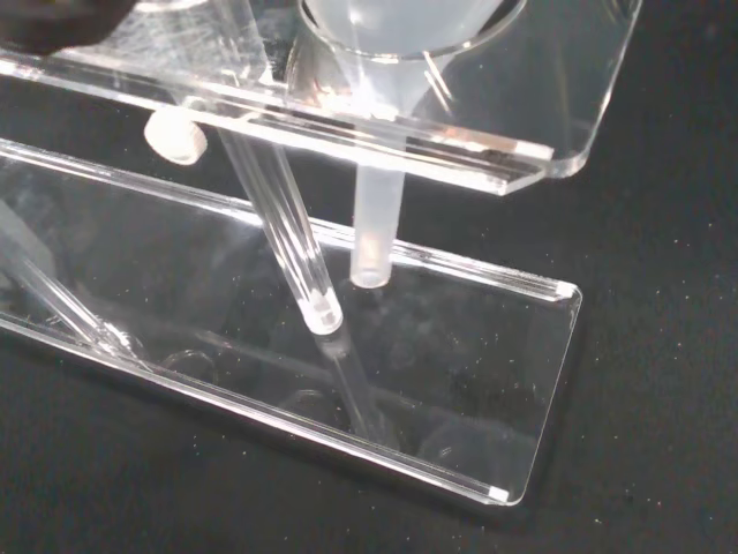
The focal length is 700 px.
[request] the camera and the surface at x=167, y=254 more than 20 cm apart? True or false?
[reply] true
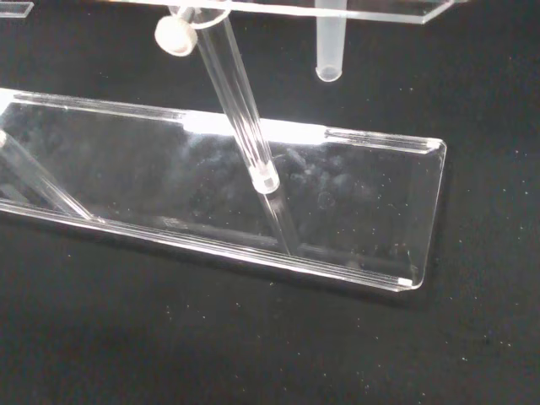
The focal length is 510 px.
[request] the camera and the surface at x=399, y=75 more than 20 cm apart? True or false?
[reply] true
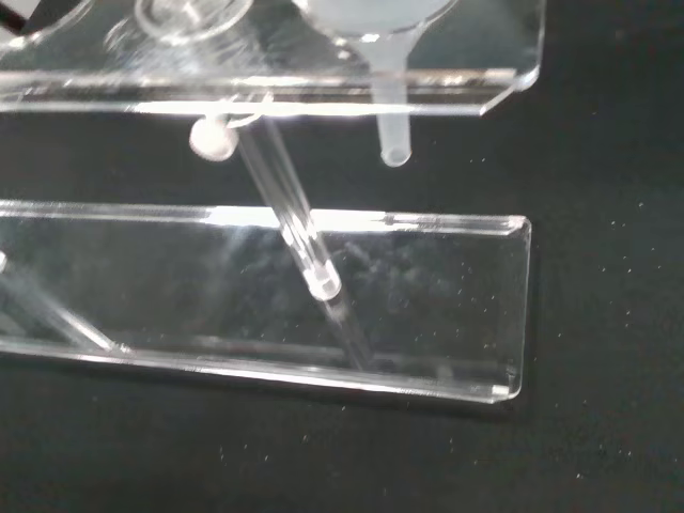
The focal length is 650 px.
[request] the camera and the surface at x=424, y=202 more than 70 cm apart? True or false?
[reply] false
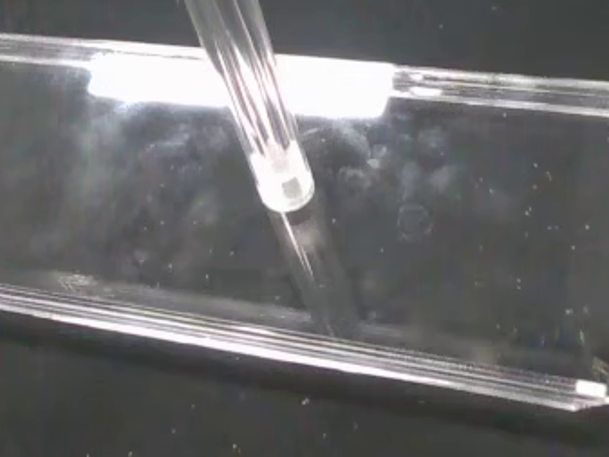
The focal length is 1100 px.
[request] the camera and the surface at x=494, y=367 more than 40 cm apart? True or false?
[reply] false
